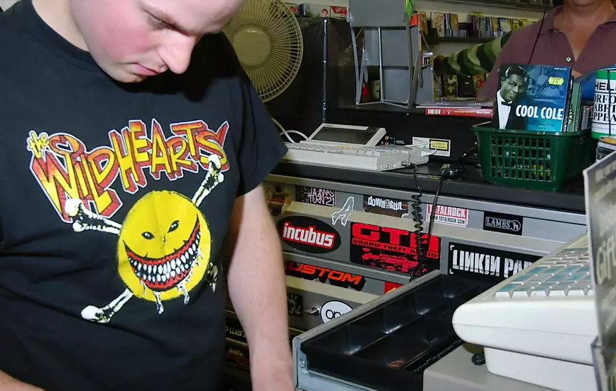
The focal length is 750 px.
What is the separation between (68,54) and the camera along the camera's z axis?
1025mm

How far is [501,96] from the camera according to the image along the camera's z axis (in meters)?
1.51

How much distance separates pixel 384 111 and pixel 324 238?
0.38m

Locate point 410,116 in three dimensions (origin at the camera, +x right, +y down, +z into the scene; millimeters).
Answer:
(252, -194, 1846)

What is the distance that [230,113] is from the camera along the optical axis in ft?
4.02

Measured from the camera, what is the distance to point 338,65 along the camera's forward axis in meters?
2.13

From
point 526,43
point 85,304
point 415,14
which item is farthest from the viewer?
point 526,43

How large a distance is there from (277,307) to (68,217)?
0.43m

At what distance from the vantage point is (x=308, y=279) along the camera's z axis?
71.4 inches

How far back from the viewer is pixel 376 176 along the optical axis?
166 cm

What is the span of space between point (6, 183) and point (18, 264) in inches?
5.1

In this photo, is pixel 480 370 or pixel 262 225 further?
pixel 262 225

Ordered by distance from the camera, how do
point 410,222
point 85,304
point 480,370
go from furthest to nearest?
point 410,222 → point 85,304 → point 480,370

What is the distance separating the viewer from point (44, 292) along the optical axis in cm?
105

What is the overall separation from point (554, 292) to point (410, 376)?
0.23 meters

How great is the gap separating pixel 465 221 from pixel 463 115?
0.31 m

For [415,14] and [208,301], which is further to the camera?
[415,14]

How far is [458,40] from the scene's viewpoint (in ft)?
17.0

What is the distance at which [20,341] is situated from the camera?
108cm

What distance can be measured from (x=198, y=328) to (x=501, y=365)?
508 millimetres

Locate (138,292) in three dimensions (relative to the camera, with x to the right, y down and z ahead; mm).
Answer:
(-247, 142, 1085)

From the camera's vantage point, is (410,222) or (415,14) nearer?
(410,222)

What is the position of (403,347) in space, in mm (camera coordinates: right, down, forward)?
(143, 228, 1114)
